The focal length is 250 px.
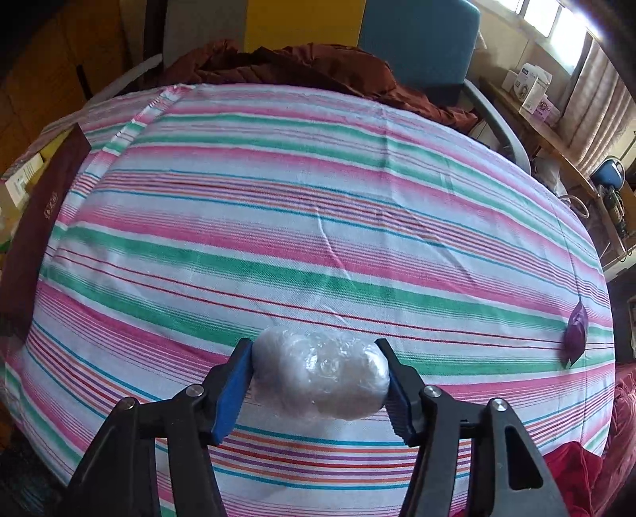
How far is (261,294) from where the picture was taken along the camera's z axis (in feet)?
0.499

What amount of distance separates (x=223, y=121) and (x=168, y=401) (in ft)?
0.913

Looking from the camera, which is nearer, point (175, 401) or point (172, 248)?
point (175, 401)

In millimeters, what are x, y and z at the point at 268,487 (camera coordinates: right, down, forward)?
(-25, 120, 101)

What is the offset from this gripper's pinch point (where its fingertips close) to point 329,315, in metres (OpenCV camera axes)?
(0.010, -0.014, 0.023)

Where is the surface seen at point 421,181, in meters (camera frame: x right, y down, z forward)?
(0.109, -0.097, 0.214)

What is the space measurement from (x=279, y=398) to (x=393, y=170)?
0.218 m

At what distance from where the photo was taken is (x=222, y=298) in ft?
0.486

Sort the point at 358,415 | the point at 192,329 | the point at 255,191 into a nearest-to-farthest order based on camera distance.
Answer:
the point at 358,415 < the point at 192,329 < the point at 255,191

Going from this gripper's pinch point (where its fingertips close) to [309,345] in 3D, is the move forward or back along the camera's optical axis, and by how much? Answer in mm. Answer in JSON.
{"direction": "back", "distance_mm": 26}

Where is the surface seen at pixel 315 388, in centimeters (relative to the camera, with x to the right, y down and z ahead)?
(0.1, 4.5, 9.3)

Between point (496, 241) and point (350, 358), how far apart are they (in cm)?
21.1

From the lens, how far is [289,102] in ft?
0.828

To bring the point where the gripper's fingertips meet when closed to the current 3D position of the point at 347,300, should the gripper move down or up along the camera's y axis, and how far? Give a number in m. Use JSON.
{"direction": "up", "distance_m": 0.022}

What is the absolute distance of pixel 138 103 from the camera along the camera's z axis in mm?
259

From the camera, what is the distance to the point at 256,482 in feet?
0.335

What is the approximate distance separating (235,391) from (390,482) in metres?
0.114

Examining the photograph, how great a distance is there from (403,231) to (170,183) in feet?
0.677

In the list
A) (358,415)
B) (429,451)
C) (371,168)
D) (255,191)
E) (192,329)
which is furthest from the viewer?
(371,168)

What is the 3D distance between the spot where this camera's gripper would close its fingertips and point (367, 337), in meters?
0.038

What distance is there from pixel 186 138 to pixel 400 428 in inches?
11.90

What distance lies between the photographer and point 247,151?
205mm

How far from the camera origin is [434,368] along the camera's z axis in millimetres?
142

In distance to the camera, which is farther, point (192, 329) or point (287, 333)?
point (192, 329)

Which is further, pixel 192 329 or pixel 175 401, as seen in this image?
pixel 192 329

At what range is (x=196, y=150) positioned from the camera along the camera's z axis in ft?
0.663

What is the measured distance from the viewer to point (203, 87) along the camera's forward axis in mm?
270
